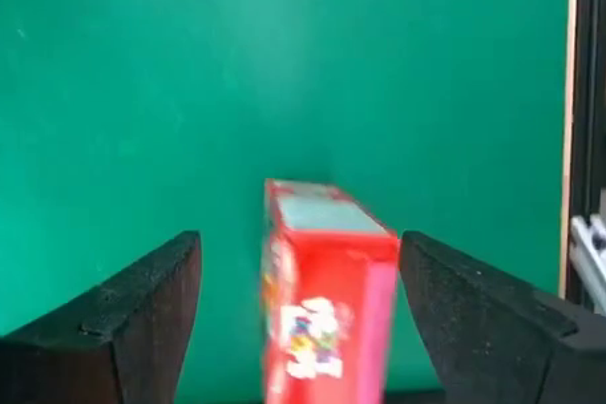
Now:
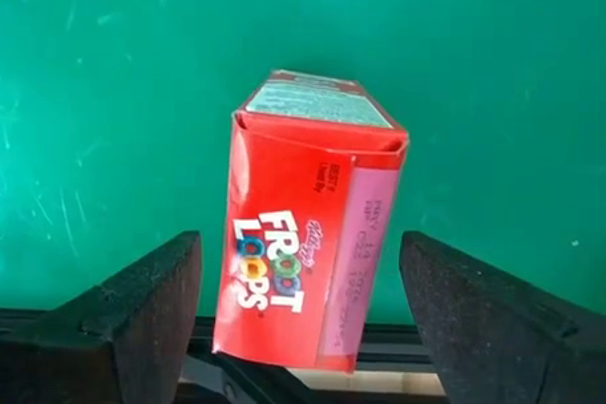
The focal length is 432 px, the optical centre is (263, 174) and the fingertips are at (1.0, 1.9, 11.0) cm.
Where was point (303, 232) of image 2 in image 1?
[336, 314]
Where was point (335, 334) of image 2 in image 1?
[365, 389]
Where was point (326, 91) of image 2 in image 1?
[324, 201]
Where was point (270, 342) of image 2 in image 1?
[317, 403]
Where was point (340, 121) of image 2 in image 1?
[353, 230]
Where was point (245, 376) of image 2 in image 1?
out of view
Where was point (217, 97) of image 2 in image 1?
[222, 204]
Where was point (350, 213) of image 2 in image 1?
[368, 297]
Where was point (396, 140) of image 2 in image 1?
[392, 241]
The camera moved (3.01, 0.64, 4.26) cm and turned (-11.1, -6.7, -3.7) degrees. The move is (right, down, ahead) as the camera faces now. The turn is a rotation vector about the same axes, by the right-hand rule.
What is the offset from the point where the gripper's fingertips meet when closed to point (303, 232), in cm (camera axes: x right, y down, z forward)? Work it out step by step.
Same point in image 1: (336, 314)
Lens distortion: small
With the camera's turn undone = (336, 314) rotated by (11.1, 6.7, 3.7) degrees = (378, 234)
Disparity in x = 378 - 303 = 75 px
Pixels from centre = 378 - 263 = 115 px
Depth = (focal length * move right - pixels from centre * move ahead) / disparity = (432 * 3.01 - 115 * 4.26) / 75 = (1300.32 - 489.9) / 75 = 810.42 / 75 = 10.8 cm
Right of the camera = (x - centre x) * depth / focal length = (303 - 263) * 10.8 / 432 = 1.0 cm
Down from the camera = (y - centre y) * depth / focal length = (232 - 174) * 10.8 / 432 = 1.5 cm
From the fingertips = (right, down, depth) - fingertips = (1.0, 1.5, 10.8) - (1.0, 1.9, 11.0) = (0.0, -0.4, -0.2) cm
Between the fingers? yes
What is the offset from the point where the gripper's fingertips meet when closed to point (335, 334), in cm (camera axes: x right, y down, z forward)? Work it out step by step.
Same point in image 1: (365, 389)
Lens distortion: small
With the camera's turn undone = (365, 389) rotated by (11.1, 6.7, 3.7) degrees = (399, 305)
Disparity in x = 399 - 335 = 64 px
Pixels from centre = 399 - 263 = 136 px
Depth = (focal length * move right - pixels from centre * move ahead) / disparity = (432 * 3.01 - 136 * 4.26) / 64 = (1300.32 - 579.36) / 64 = 720.96 / 64 = 11.3 cm
Right of the camera = (x - centre x) * depth / focal length = (335 - 263) * 11.3 / 432 = 1.9 cm
Down from the camera = (y - centre y) * depth / focal length = (334 - 174) * 11.3 / 432 = 4.2 cm
From the fingertips = (right, down, depth) - fingertips = (1.9, 4.2, 11.3) - (1.0, 1.9, 11.0) = (0.9, 2.3, 0.3) cm
Between the fingers? no
